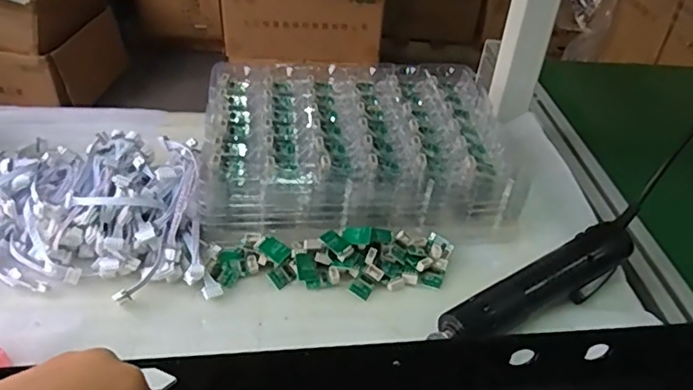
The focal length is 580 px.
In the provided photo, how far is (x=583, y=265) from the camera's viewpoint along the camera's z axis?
0.464 meters

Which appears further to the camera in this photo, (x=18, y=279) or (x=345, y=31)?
(x=345, y=31)

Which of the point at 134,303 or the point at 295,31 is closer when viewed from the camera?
the point at 134,303

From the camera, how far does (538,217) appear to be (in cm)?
54.9

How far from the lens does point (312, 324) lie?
0.434 m

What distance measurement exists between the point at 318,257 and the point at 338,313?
52 millimetres

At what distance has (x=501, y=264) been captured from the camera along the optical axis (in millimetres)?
504

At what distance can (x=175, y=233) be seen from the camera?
1.507ft

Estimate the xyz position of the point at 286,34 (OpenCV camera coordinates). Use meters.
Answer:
(-0.219, -0.590, 2.122)

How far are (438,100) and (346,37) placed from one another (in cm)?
162.0

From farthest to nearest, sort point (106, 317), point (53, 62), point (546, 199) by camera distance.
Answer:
point (53, 62) → point (546, 199) → point (106, 317)

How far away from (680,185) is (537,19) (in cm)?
69.2

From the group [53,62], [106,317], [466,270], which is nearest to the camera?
[106,317]

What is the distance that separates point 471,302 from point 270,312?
0.150m

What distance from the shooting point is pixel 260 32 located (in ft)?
6.916

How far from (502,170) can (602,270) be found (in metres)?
0.118

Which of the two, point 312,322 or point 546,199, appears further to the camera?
point 546,199

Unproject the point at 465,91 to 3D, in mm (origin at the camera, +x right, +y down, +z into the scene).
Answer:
(128, -112, 624)

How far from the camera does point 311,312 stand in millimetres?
442

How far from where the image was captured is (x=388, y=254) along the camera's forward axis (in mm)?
482

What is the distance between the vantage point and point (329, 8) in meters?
2.062

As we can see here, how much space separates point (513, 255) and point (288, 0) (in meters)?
1.736

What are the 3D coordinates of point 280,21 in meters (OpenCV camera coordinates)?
(-0.238, -0.629, 2.086)
